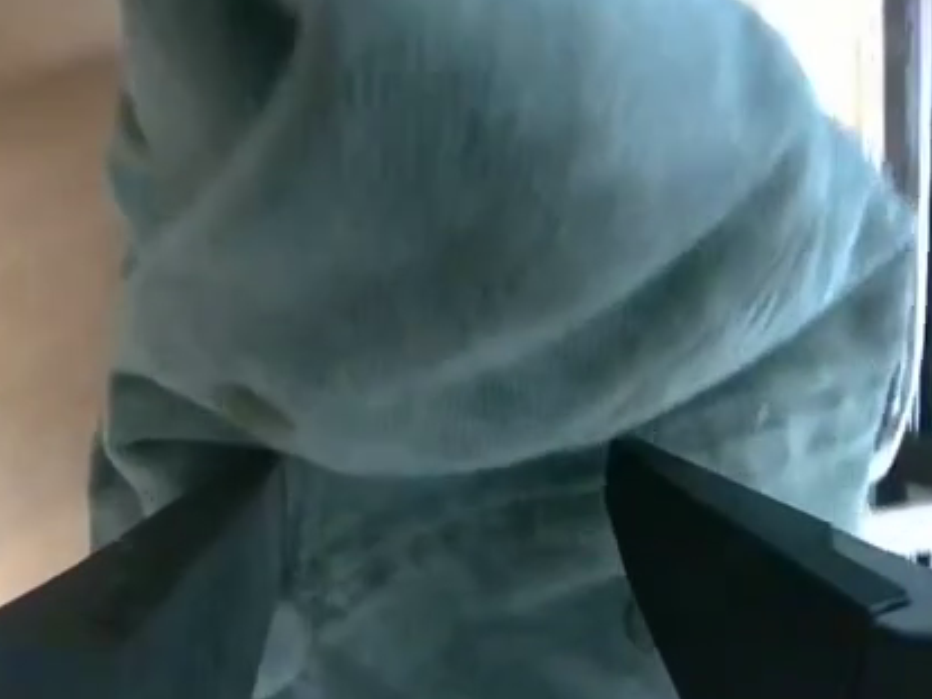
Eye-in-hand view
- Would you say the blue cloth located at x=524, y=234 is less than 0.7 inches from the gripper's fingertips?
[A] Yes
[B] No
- B
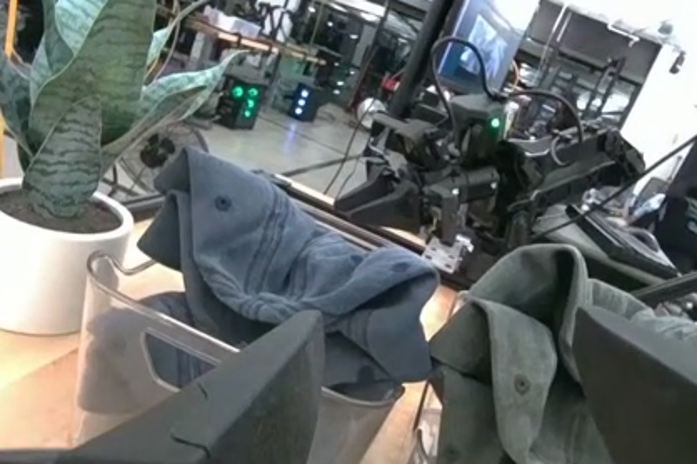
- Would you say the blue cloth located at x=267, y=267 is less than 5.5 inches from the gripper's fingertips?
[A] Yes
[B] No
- B
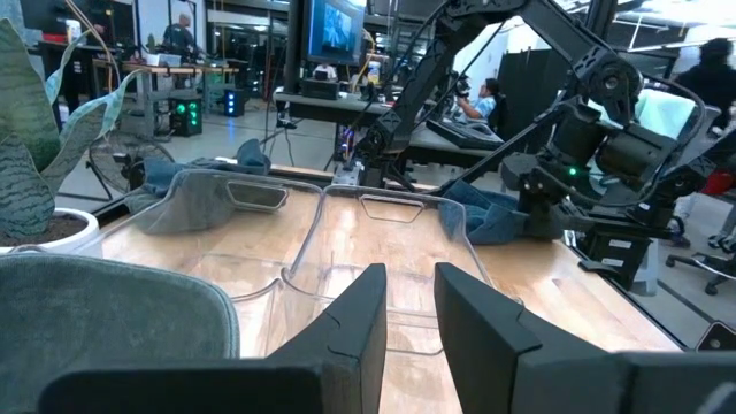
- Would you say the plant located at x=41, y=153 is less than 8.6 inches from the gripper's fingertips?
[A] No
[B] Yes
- A
